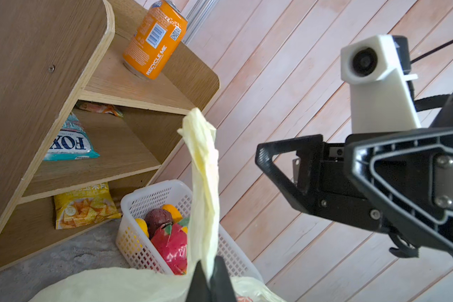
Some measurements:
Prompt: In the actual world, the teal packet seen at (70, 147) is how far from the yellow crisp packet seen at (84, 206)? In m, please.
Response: The distance is about 0.189 meters.

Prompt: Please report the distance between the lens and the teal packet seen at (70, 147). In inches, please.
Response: Maybe 14.2 inches.

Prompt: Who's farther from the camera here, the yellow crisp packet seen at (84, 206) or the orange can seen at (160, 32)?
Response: Looks like the yellow crisp packet.

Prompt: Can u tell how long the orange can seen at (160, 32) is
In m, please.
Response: I make the orange can seen at (160, 32) about 0.110 meters.

